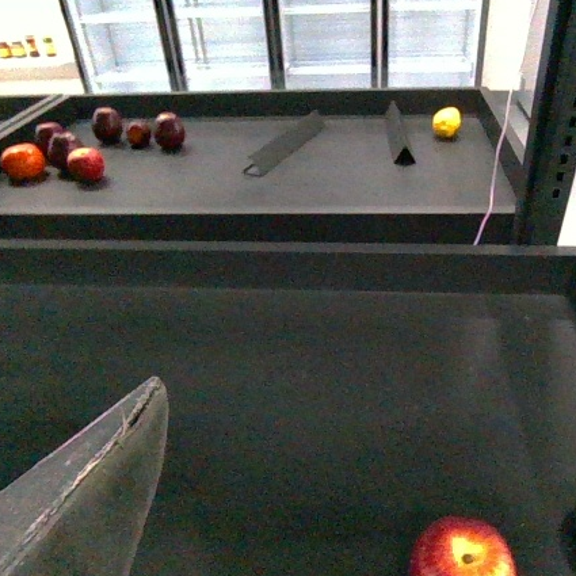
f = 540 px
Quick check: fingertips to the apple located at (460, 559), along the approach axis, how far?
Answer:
7.0 in
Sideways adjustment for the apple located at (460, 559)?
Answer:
right by 3.2 in
